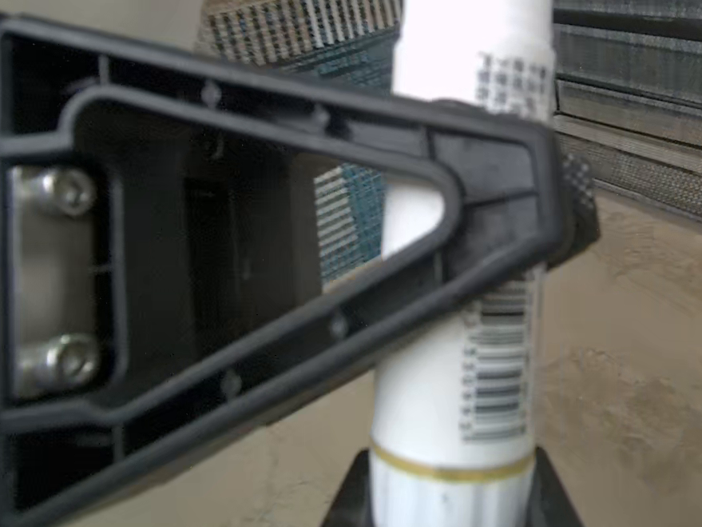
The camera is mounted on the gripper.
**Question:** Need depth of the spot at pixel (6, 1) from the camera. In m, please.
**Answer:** 0.105 m

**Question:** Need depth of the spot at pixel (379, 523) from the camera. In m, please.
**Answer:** 0.083 m

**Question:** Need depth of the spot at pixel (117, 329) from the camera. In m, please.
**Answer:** 0.083 m

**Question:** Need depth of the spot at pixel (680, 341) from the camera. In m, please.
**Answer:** 0.447 m

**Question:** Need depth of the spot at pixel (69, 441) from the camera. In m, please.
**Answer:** 0.082 m

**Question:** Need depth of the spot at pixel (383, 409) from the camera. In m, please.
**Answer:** 0.082 m

